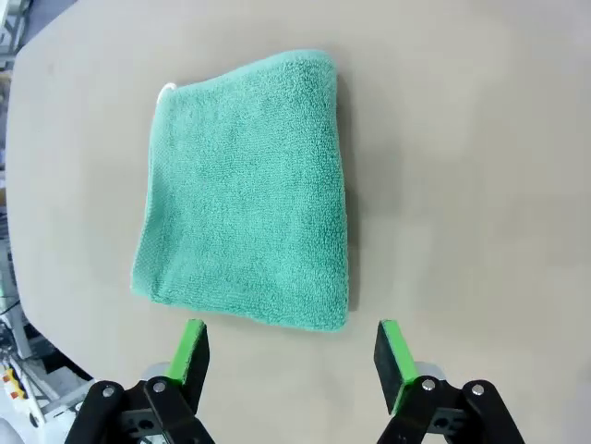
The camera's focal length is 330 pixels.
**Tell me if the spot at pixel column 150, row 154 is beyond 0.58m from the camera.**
no

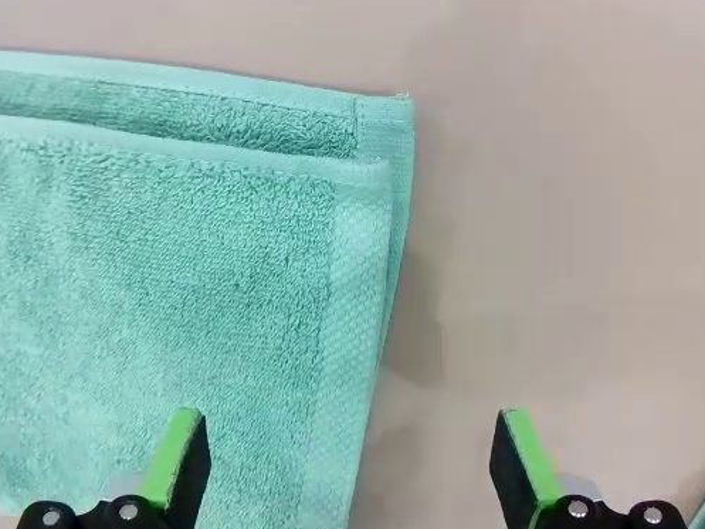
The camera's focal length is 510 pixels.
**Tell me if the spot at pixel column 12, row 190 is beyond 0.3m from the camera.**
no

